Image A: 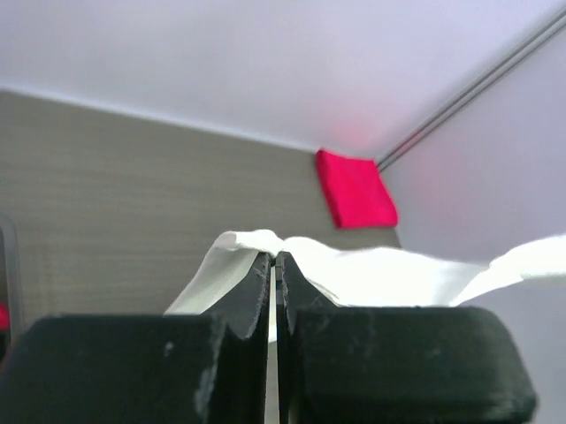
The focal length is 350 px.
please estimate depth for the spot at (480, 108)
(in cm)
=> It's roughly 88.0 cm from the lens.
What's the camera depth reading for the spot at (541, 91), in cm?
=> Looks like 76.9 cm.
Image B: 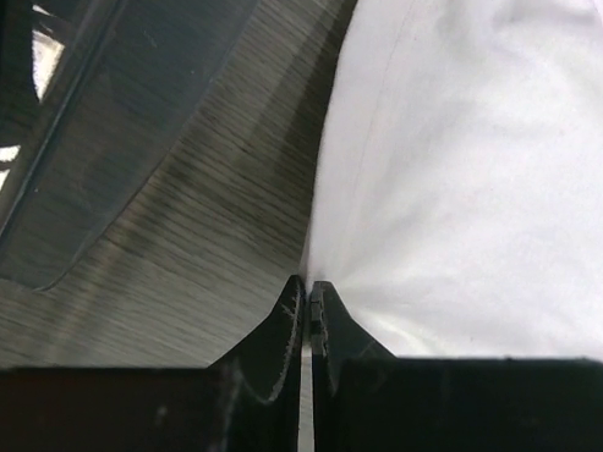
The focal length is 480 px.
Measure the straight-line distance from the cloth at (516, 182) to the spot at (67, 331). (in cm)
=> approx 17.2 cm
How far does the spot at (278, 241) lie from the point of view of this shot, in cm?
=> Its depth is about 17.5 cm.
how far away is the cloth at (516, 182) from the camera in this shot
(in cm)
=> 18.2 cm or so.
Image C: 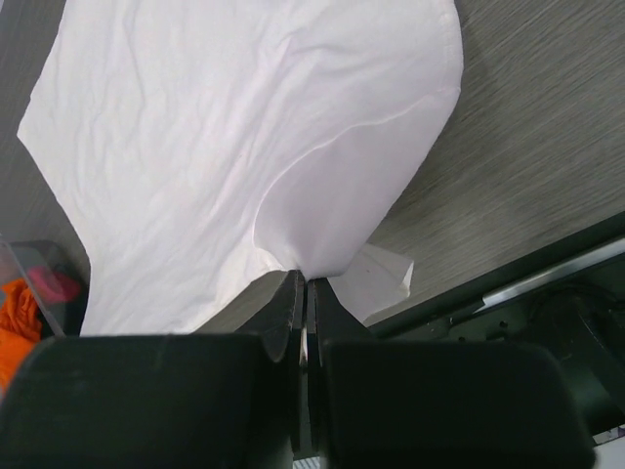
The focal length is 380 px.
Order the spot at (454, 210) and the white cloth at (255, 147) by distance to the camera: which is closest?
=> The spot at (454, 210), it seems.
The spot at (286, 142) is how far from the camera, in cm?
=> Estimated at 39.7 cm.
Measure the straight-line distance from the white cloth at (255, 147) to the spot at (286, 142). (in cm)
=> It comes to 4.1 cm.
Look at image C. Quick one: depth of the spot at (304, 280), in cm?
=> The depth is 13.1 cm.
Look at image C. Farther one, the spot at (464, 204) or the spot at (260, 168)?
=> Farther: the spot at (260, 168)
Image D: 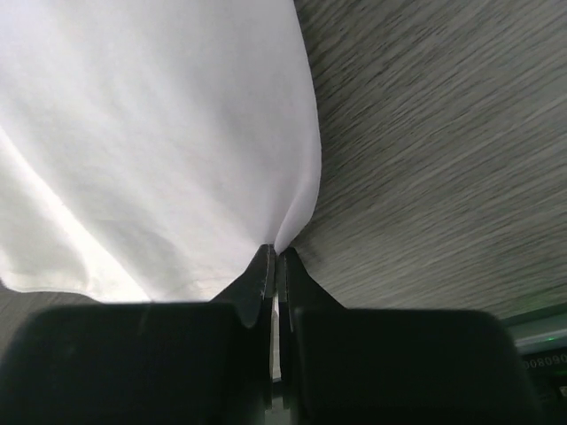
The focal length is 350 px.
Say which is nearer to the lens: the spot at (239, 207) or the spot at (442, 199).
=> Looks like the spot at (442, 199).
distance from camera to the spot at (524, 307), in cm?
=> That's 14.7 cm.
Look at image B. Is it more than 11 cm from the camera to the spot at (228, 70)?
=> yes
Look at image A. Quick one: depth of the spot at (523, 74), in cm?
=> That's 80.3 cm.
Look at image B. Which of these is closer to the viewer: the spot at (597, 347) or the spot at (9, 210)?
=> The closer one is the spot at (9, 210).
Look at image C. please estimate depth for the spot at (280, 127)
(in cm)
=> About 39.7 cm from the camera.
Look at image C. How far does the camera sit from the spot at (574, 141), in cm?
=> Approximately 27.9 cm.
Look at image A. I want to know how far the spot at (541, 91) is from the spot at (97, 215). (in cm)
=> ~95.9 cm
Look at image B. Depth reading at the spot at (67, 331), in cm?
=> It's about 16.7 cm away.
